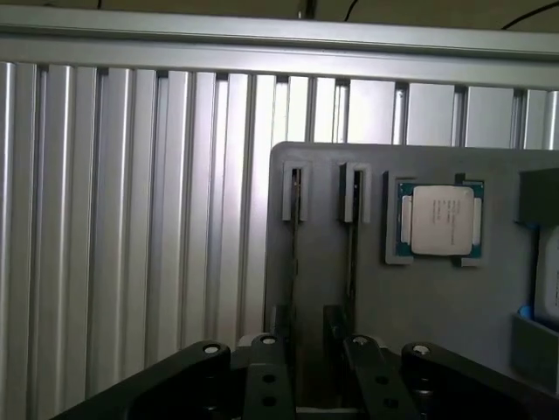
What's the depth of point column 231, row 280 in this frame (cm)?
That's 23.1 cm.
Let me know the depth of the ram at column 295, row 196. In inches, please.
Roughly 8.0 in from the viewpoint.
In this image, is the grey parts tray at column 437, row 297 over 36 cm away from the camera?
no
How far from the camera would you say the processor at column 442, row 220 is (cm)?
It's 20.7 cm away.
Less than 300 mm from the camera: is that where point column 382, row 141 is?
yes
